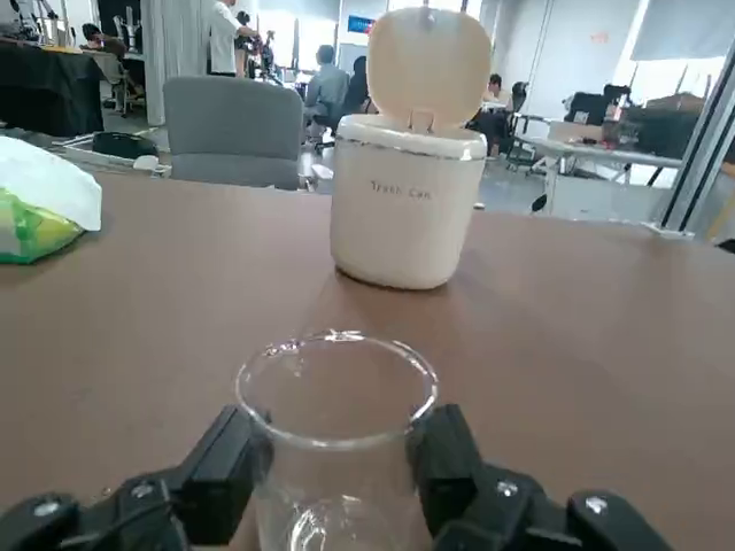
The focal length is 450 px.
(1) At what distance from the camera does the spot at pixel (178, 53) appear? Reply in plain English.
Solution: 204.1 inches from the camera.
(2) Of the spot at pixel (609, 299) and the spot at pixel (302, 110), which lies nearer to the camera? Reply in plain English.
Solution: The spot at pixel (609, 299) is nearer the lens.
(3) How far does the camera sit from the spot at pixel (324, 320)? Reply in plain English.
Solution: 13.3 inches, roughly.
